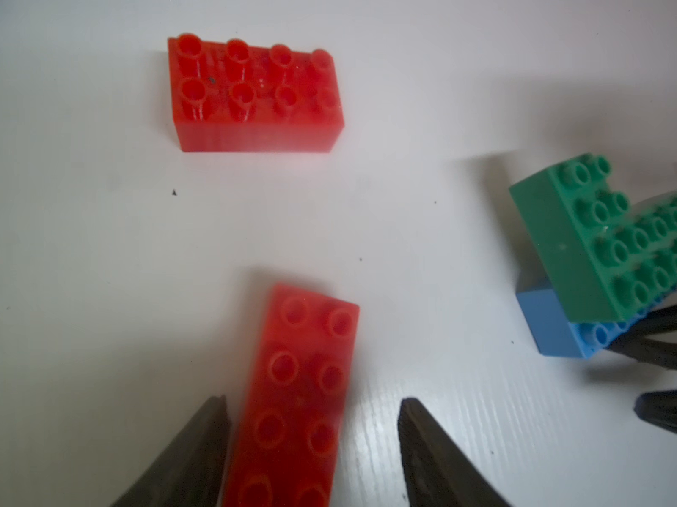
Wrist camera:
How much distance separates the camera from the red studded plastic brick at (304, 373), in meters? Maybe 0.087 m.
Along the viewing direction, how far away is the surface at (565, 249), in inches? Maybe 5.2 in.
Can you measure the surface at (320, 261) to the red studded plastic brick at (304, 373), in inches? That's roughly 1.8 in.
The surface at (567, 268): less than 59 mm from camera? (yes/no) no
